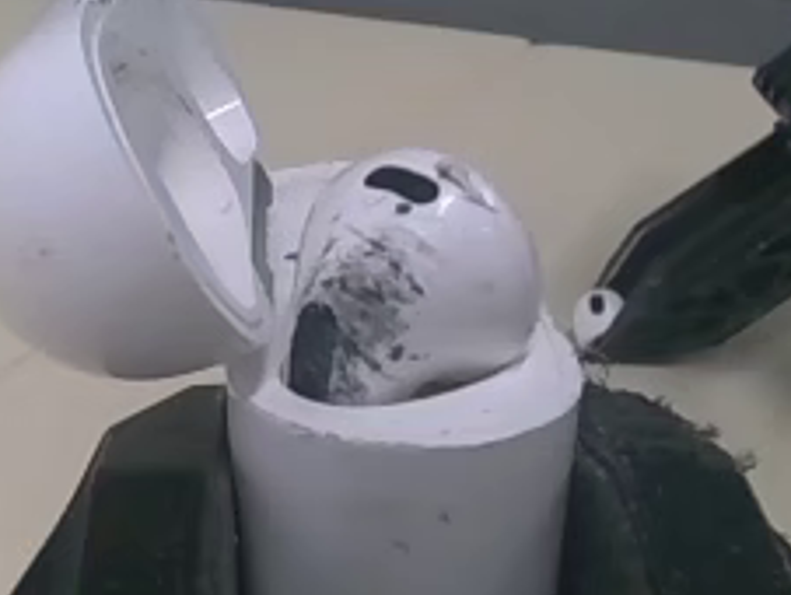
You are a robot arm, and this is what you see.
(1) Which side of the lid is the inner side, facing the earbud near (x=414, y=278), in the image, right or left?
a) left
b) right
Solution: b
(2) If a robot misplaced the lid onto the earbud near (x=414, y=278)'s location, which direction in the image fixes it, right or left?
a) left
b) right
Solution: a
